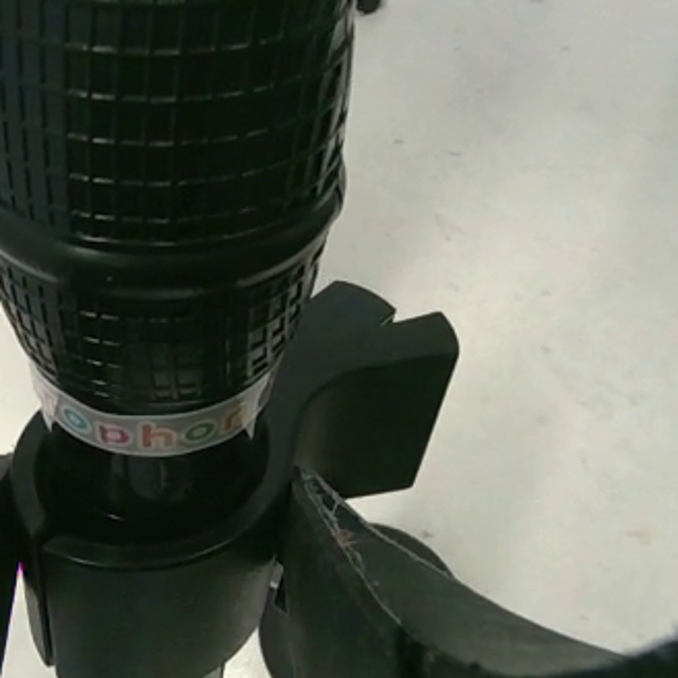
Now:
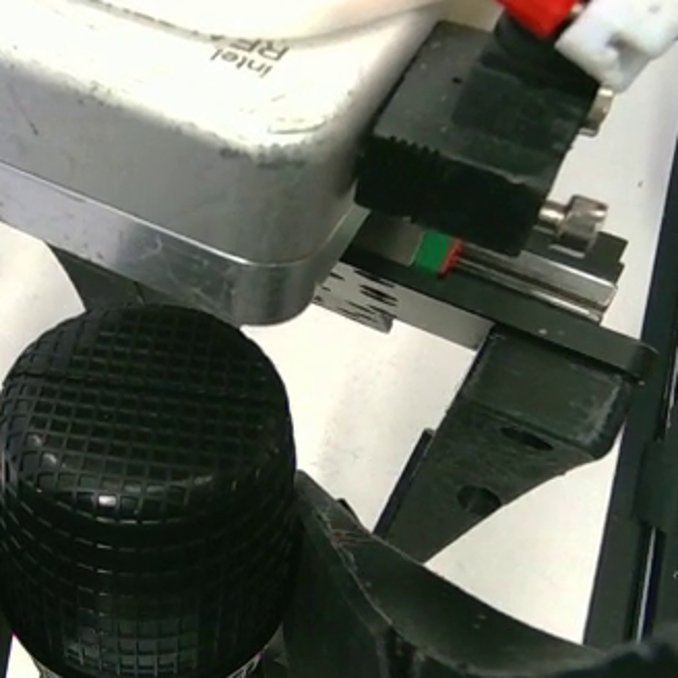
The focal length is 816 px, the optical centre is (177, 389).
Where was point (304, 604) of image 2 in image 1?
on the gripper
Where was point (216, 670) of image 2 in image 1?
moved
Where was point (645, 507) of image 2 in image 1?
out of view
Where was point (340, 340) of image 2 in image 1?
[626, 273]
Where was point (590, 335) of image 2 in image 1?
moved
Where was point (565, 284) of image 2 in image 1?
out of view
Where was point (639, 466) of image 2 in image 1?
out of view
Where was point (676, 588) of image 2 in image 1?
out of view
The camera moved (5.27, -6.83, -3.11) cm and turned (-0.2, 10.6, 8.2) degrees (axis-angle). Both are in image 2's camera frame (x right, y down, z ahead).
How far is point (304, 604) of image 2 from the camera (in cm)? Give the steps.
Same point in image 1: it moves with the camera, so can't triangulate
Depth by eye ≈ 10.7 cm
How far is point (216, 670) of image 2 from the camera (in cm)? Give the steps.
Same point in image 1: it moved, so can't triangulate
Depth by eye ≈ 11.5 cm
